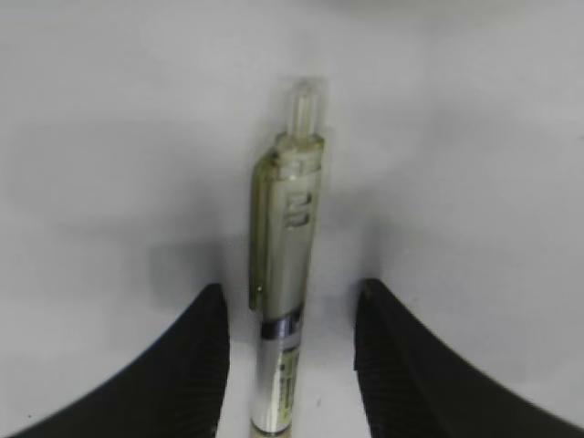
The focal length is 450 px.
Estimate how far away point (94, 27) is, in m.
0.094
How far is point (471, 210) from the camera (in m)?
0.104
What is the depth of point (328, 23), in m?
0.090
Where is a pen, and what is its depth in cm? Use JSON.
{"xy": [285, 274], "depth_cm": 10.6}
